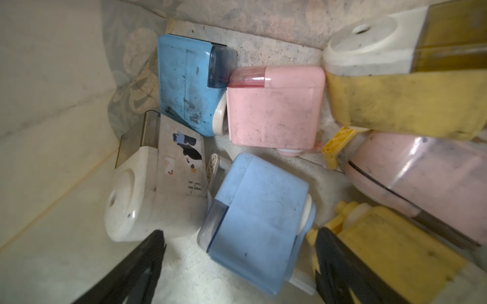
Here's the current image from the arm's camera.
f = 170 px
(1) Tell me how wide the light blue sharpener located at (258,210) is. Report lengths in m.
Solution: 0.075 metres or so.
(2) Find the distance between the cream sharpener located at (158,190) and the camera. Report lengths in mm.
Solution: Somewhere near 118 millimetres.
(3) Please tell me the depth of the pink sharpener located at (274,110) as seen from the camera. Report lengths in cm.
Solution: Roughly 13.9 centimetres.
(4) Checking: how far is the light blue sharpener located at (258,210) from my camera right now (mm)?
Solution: Depth: 123 millimetres.
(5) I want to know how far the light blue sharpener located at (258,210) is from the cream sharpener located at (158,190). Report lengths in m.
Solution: Around 0.072 metres, point to point.
